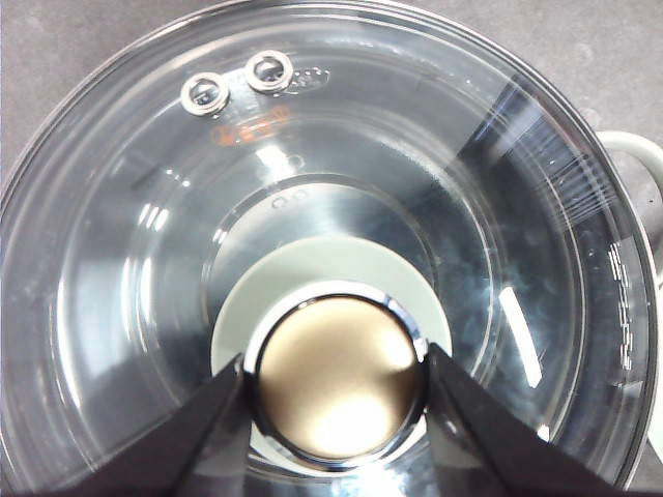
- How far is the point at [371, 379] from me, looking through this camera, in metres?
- The depth is 0.11 m.
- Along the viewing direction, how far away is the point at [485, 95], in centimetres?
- I'd say 18 cm.
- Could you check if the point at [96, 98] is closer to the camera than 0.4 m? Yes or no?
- yes
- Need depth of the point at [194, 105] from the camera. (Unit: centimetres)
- Depth: 17 cm.
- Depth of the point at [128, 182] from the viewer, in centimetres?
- It's 19 cm away.
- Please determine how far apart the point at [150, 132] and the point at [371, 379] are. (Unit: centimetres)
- It comes to 13 cm.
